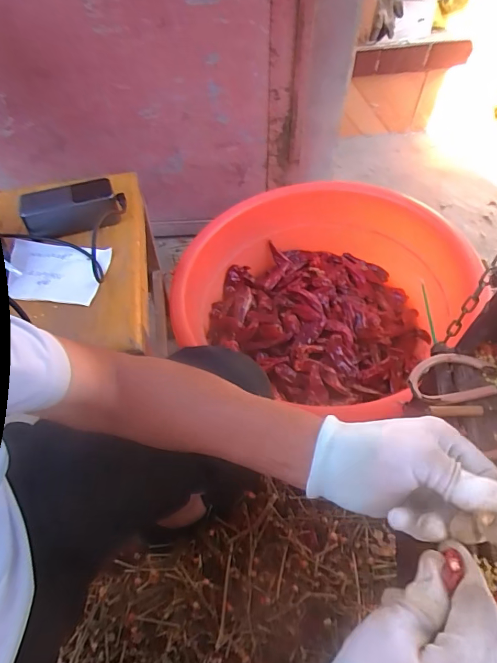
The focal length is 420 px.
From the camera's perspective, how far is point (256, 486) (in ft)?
2.474

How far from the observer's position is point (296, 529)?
2.206ft

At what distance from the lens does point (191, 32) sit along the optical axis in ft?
2.603

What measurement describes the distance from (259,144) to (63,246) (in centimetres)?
58.6

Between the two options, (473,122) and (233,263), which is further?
(473,122)

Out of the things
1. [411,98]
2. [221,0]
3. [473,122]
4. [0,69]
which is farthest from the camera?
[473,122]

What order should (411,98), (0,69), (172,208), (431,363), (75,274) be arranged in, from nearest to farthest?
(431,363) < (75,274) < (0,69) < (172,208) < (411,98)

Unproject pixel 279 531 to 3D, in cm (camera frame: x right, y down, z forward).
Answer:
(5.1, 32.6, 68.3)

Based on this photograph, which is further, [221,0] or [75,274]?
[221,0]

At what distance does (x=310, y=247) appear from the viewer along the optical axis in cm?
103.8

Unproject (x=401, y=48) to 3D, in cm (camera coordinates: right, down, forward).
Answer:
(42.2, -78.0, 115.5)

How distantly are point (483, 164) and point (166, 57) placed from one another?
1.246 m

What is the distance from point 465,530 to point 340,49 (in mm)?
1029

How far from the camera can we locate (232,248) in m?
0.984

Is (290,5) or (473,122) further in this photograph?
(473,122)

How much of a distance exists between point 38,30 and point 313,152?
0.636 metres

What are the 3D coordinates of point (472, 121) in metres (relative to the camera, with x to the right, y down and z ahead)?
(0.792, -0.741, 1.480)

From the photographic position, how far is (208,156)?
3.318ft

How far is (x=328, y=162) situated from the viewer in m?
1.110

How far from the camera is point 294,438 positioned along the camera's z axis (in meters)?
0.316

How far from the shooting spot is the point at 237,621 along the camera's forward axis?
2.033 ft

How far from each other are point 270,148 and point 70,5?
471 mm

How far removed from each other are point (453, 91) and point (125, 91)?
1145mm
